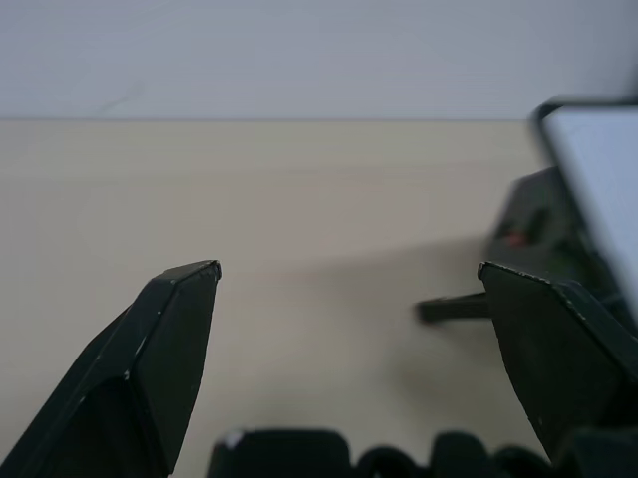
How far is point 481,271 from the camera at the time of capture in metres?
0.105

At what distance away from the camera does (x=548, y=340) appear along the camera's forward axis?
0.242 feet

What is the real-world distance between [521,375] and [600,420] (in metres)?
0.020

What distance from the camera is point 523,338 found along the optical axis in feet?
0.269

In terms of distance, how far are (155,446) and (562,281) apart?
80mm

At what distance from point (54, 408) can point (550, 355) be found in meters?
0.083

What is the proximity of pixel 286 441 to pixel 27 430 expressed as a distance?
0.035m

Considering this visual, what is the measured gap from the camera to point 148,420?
0.062 meters

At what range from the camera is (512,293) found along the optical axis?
0.088 m

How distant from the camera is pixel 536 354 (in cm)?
7.7

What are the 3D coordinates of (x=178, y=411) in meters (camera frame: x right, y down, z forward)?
(-0.026, 0.032, 0.072)

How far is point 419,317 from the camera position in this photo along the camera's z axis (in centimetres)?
23.9

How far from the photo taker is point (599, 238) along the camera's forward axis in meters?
0.137

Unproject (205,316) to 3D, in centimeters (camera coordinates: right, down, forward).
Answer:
(-2.6, 1.7, 8.9)

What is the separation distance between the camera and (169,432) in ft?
0.224

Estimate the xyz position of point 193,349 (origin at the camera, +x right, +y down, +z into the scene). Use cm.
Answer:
(-2.5, 2.2, 8.0)
